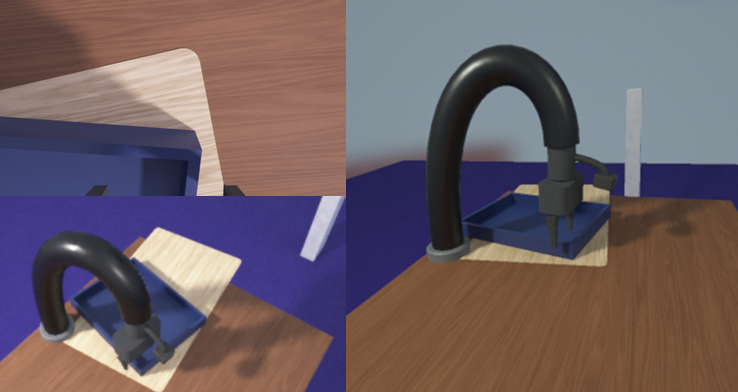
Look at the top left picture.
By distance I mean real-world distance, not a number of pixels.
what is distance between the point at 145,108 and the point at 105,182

I get 7.1 cm.

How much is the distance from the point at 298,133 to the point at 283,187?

It's about 5.1 cm.

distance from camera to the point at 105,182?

Estimated at 15.9 cm.

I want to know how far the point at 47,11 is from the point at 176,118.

Straight line: 12.2 cm.

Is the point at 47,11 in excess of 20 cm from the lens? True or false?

false

